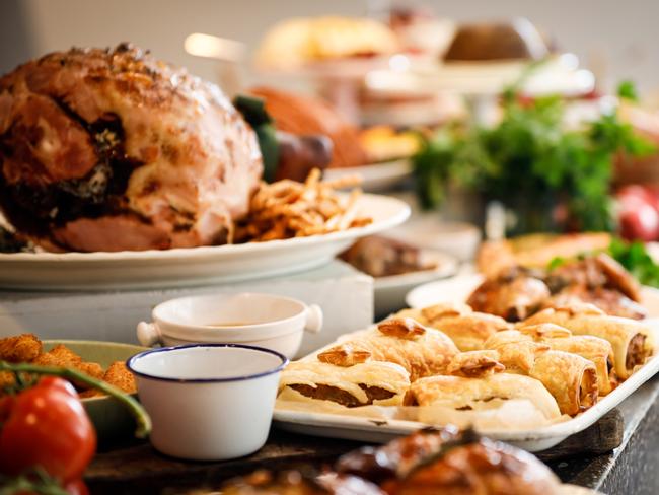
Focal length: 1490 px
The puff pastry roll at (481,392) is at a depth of 0.95 meters.
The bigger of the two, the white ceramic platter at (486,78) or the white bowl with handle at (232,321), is the white ceramic platter.
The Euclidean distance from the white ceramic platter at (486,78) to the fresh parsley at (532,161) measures 0.17 meters.
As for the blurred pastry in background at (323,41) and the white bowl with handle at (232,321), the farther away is the blurred pastry in background.
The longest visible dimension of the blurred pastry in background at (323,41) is 0.22 meters.
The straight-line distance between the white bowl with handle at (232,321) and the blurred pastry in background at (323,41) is 1.33 meters.
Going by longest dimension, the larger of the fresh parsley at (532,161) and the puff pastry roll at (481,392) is the fresh parsley.
